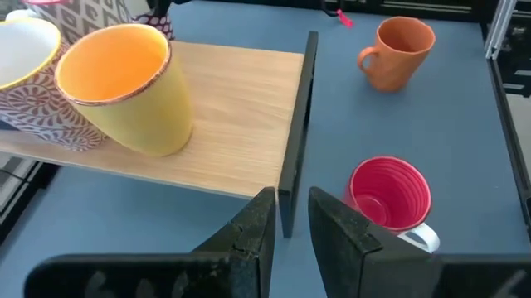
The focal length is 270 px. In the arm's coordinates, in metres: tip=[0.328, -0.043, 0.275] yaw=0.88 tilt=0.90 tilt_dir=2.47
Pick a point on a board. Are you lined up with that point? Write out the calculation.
Board: pixel (241, 108)
Going straight down, the gripper lands at: (280, 278)
Error right in the image ≈ -0.043 m
Error up in the image ≈ 0.157 m
Image right, in the arm's axes = (cos(yaw), sin(yaw)) = (cos(0.88), sin(0.88)) = (0.637, 0.771)
Image up, in the arm's axes = (-sin(yaw), cos(yaw)) = (-0.771, 0.637)
Move = error right × image right + error up × image up = -0.043 × (0.637, 0.771) + 0.157 × (-0.771, 0.637) = (-0.148, 0.067) m
Goal = tip + move = (0.328, -0.043) + (-0.148, 0.067) = (0.180, 0.024) m
Length of the move = √((-0.148)² + 0.067²) = 0.162 m
Lined up (within 0.02 m)? 0.162 ≥ 0.02, so no
